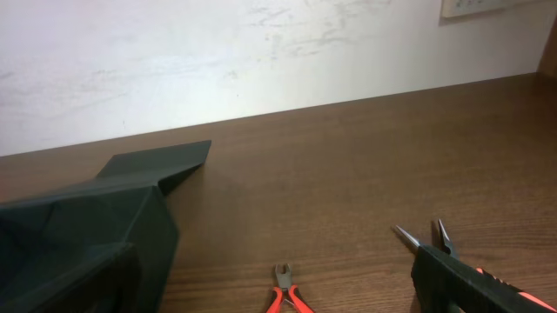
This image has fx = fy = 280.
How much do I need to move up or down, in my own frame, to center the gripper on the pliers at column 285, row 292 (centimeters)? Roughly is fine.

16 cm down

After a 20 cm push forward along its pointing axis, is the end effector still shy of the pliers at column 285, row 292?

nope

